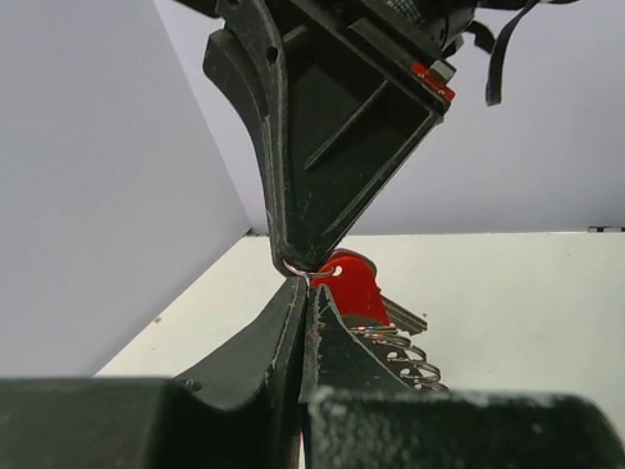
Tell me the distance from the viewpoint to the point at <438, 283>. Measure in centimeters.
=> 69.1
Which object lies further away from the lens, the point at <233, 305> or the point at <232, 467>?
=> point at <233, 305>
How far off is the point at <128, 269> from whoever took this picture, in centimeters?
=> 84.6
How far is the point at <232, 467> located from the point at <128, 269>, in centimeters?
=> 84.9
